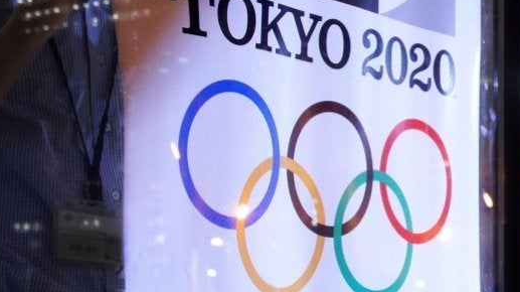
<question>What's the camera's distance to the lanyard? (in cm) Answer in a sentence.</question>
<answer>The photo places the lanyard at a depth of 219 cm.</answer>
<question>How wide is the id badge from the gripper's point of view? (in cm) Answer in a sentence.</question>
<answer>To grasp the id badge, the gripper must open about 10 cm.</answer>
